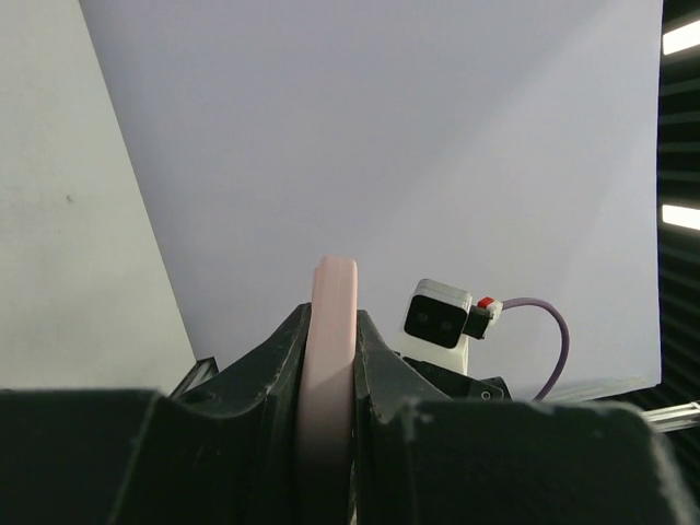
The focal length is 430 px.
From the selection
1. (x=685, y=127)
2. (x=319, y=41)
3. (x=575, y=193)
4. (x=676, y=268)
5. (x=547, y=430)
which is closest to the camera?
(x=547, y=430)

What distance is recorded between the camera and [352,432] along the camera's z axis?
0.304 feet

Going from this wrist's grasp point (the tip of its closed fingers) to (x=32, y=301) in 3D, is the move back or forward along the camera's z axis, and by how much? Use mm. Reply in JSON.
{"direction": "forward", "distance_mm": 293}

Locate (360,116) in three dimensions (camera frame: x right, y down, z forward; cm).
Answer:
(2.2, -25.8, 73.6)

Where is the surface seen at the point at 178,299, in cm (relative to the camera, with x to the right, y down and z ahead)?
(-31.7, 5.9, 80.4)

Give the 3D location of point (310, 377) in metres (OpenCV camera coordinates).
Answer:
(-0.009, 0.025, 0.099)

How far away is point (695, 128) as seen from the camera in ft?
6.75

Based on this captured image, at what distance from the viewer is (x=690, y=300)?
7.993 ft

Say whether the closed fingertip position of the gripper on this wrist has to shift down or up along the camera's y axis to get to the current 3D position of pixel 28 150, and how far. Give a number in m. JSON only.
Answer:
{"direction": "up", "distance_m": 0.150}

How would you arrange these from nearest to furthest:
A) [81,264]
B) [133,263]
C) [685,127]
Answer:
[81,264] → [133,263] → [685,127]

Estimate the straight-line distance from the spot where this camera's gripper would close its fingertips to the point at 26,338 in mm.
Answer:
425

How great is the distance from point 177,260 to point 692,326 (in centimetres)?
286.7

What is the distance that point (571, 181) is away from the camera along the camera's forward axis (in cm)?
78.8

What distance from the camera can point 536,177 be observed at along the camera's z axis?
0.78 m

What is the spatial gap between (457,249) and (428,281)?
20.39 inches

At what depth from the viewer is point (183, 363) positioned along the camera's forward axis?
28.93 inches

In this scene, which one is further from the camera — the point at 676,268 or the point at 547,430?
the point at 676,268

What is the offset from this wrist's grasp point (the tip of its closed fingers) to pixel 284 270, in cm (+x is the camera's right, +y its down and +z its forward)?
(-11.2, -1.1, 65.4)

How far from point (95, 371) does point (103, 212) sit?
0.22 m

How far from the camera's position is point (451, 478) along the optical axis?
30 mm

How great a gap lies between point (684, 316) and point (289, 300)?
270.1 cm

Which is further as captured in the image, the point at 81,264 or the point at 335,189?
the point at 335,189

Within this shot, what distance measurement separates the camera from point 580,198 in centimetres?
79.9

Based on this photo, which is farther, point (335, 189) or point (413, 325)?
point (335, 189)

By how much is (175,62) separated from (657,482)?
81.7 centimetres

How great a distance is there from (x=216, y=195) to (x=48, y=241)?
1.022 feet

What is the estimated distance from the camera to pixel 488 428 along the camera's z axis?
0.107ft
